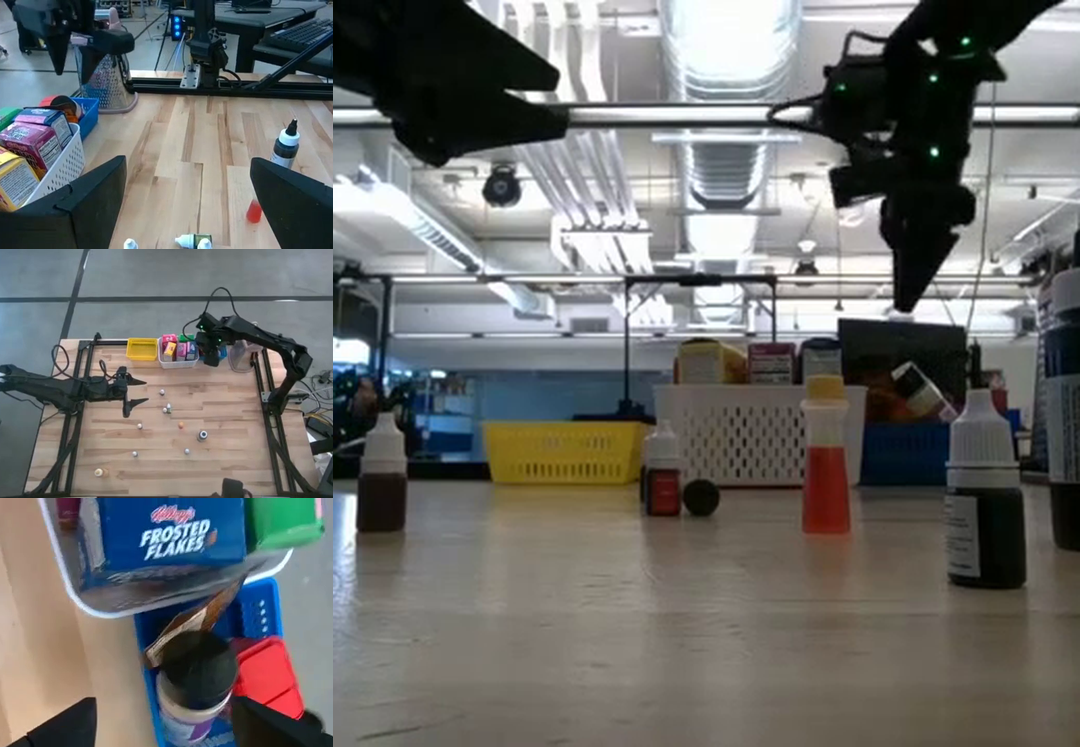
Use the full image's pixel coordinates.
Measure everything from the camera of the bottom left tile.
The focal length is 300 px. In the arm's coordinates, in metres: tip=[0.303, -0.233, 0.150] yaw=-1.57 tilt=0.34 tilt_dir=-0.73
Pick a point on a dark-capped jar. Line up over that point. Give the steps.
Dark-capped jar: pixel (192, 682)
Going straight down, the gripper lands at: (114, 663)
Gap right in the picture ~ 0.026 m
Gap up in the picture ~ 0.002 m
Picture right, in the arm's axes = (cos(yaw), sin(yaw)) = (cos(-1.57), sin(-1.57)) = (0.001, -1.000)
Picture up, in the arm's axes = (-sin(yaw), cos(yaw)) = (1.000, 0.001)
Move = gap right * picture right + gap up * picture up = 0.026 * (0.001, -1.000) + 0.002 * (1.000, 0.001) = (0.002, -0.026) m
New position = tip + move = (0.303, -0.233) + (0.002, -0.026) = (0.305, -0.259) m
Length of the move = sqrt(0.002**2 + (-0.026)**2) = 0.026 m
Lined up before the move (within 0.02 m)? 0.026 >= 0.02, so no
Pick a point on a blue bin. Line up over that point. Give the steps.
Blue bin: pixel (254, 626)
Going straight down, the gripper lands at: (114, 663)
Gap right in the picture ~ 0.115 m
Gap up in the picture ~ 0.031 m
Picture right, in the arm's axes = (cos(yaw), sin(yaw)) = (cos(-1.57), sin(-1.57)) = (0.001, -1.000)
Picture up, in the arm's axes = (-sin(yaw), cos(yaw)) = (1.000, 0.001)
Move = gap right * picture right + gap up * picture up = 0.115 * (0.001, -1.000) + 0.031 * (1.000, 0.001) = (0.031, -0.115) m
New position = tip + move = (0.303, -0.233) + (0.031, -0.115) = (0.334, -0.348) m
Length of the move = sqrt(0.031**2 + (-0.115)**2) = 0.119 m
Lined up before the move (within 0.02 m)? 0.119 >= 0.02, so no
